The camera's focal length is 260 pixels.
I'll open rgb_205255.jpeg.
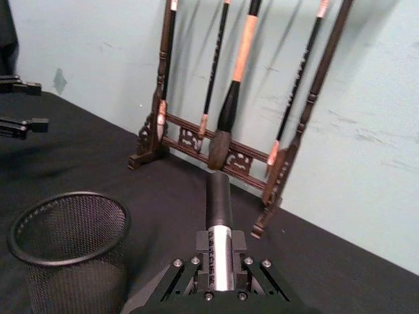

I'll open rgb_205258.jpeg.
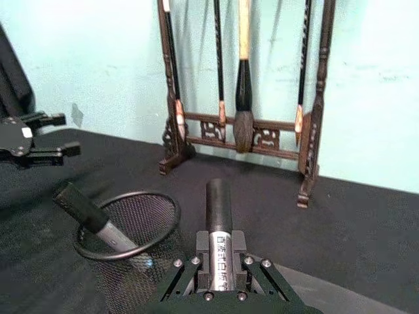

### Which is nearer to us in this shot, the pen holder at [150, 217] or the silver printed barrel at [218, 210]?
silver printed barrel

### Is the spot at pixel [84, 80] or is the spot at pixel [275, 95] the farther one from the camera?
spot at pixel [84, 80]

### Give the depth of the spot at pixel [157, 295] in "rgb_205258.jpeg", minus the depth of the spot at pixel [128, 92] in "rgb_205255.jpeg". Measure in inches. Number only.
-18.6

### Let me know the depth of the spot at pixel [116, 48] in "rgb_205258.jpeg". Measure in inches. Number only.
22.8

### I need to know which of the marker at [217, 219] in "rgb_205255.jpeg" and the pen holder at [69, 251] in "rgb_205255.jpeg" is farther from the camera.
pen holder

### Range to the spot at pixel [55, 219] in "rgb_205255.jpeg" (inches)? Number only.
9.3

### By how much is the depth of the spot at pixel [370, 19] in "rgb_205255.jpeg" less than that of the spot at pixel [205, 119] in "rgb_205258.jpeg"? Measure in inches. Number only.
5.3

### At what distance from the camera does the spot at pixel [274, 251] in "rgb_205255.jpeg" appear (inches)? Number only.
13.8

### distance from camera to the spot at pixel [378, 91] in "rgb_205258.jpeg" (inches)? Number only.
13.7

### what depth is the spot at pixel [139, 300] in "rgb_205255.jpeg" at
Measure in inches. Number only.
10.1

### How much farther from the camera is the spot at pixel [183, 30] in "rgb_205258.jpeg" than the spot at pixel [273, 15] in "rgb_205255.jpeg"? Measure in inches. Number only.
3.9

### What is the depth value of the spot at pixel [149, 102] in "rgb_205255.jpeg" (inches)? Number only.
22.1

